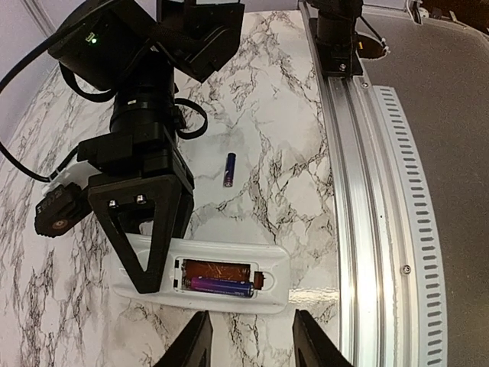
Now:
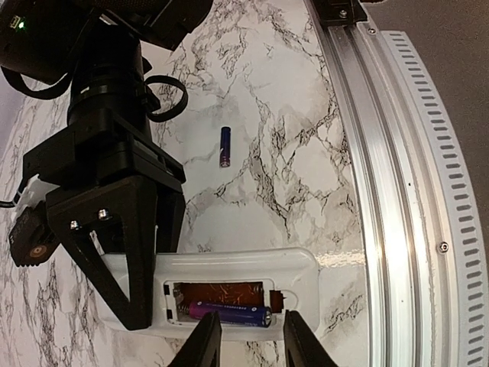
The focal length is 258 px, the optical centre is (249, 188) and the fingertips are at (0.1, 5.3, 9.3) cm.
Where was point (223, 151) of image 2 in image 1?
[228, 173]
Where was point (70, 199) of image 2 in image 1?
[114, 183]
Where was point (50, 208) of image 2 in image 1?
[92, 187]
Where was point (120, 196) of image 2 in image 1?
[158, 187]
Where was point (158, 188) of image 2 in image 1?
[182, 188]
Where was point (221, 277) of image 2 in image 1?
[220, 257]
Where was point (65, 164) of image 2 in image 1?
[122, 156]
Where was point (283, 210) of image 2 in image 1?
[274, 228]
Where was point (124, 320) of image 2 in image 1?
[138, 284]
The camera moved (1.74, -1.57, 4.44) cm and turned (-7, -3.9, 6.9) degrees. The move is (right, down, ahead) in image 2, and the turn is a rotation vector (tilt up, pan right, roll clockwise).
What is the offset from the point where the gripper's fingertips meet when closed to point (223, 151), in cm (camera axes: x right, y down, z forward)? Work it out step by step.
Match in image 1: (228, 173)
Lens distortion: small
Without the rotation = (228, 173) rotated by (7, 3.9, -6.9) degrees = (242, 143)
Shift in x = 242 - 223 = 19 px
Pixels from centre = 242 - 249 = -7 px
Depth = (focal length × move right - pixels from centre × move ahead) / shift = (258 × 1.74 - (-7) × 4.44) / 19 = (448.92 - (-31.08)) / 19 = 480 / 19 = 25.3 cm
Right of the camera = (x - centre x) × depth / focal length = (223 - 249) × 25.3 / 258 = -2.5 cm
Down from the camera = (y - centre y) × depth / focal length = (151 - 188) × 25.3 / 258 = -3.6 cm
From the fingertips = (right, down, depth) - fingertips = (-2.5, -3.6, 25.3) - (0.1, 5.3, 9.3) = (-2.6, -8.9, 16.0) cm
Between the fingers? no
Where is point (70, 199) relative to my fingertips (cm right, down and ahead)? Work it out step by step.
Match in image 1: (114, 183)
Lens distortion: too large to triangulate
Depth ≈ 11.1 cm
Right of the camera ≈ -9.2 cm
Down from the camera ≈ 0.5 cm
From the fingertips = (right, down, depth) - fingertips = (-9.2, 0.5, 11.1) - (0.1, 5.3, 9.3) = (-9.3, -4.8, 1.8) cm
Between the fingers? no
